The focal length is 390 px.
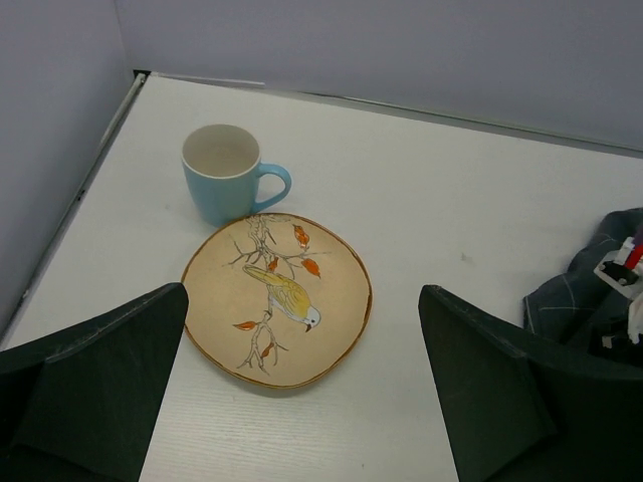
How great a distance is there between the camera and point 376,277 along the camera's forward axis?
45.8 centimetres

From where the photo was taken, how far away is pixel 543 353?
8.0 centimetres

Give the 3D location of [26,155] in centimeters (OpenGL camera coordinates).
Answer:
(-32.7, 10.4, -43.6)

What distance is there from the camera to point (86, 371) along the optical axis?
0.086 metres

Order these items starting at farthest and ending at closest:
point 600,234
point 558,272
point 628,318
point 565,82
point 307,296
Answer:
1. point 565,82
2. point 600,234
3. point 558,272
4. point 307,296
5. point 628,318

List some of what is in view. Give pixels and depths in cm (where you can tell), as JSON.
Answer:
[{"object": "light blue mug", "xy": [223, 173]}, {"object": "tan plate", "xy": [277, 299], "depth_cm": 42.0}]

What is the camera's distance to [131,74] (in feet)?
2.119

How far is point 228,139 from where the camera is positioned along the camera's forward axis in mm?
426

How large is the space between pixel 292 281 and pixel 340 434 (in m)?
0.161

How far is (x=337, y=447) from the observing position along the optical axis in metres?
0.359

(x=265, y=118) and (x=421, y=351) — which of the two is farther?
(x=265, y=118)

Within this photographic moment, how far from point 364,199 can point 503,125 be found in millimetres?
328

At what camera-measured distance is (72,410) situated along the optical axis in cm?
8.1

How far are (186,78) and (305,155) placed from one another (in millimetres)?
264

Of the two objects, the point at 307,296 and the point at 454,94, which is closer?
the point at 307,296

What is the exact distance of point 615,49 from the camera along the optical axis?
1.802 ft

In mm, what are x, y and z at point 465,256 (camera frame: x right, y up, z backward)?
(185, -11, -488)

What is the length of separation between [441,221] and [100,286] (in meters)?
0.412
